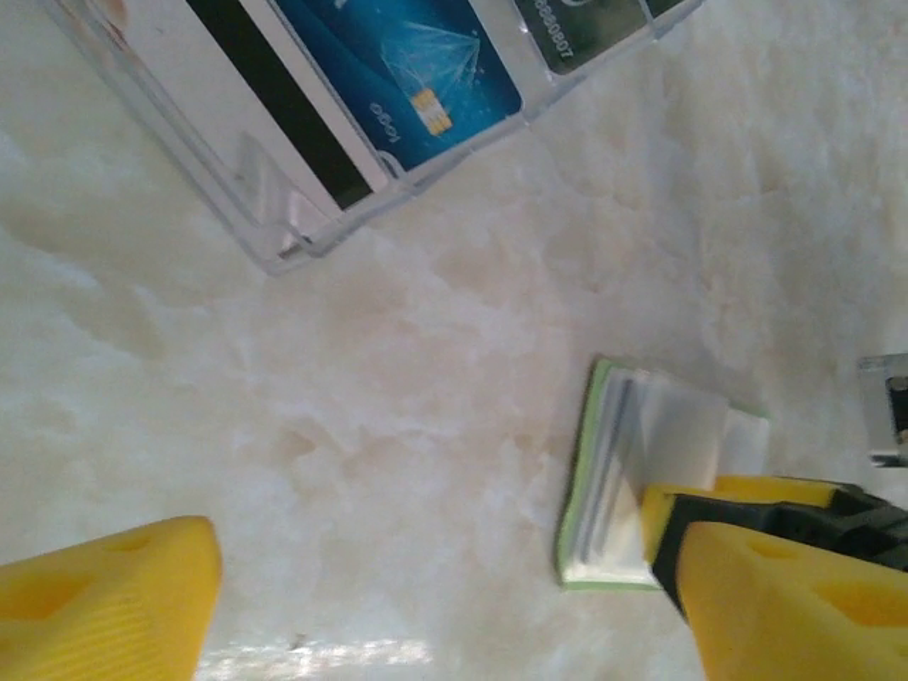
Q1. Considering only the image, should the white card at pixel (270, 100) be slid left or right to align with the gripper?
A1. right

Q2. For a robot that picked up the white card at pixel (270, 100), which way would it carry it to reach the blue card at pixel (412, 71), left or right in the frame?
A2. right

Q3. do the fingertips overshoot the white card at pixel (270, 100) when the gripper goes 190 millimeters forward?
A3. yes

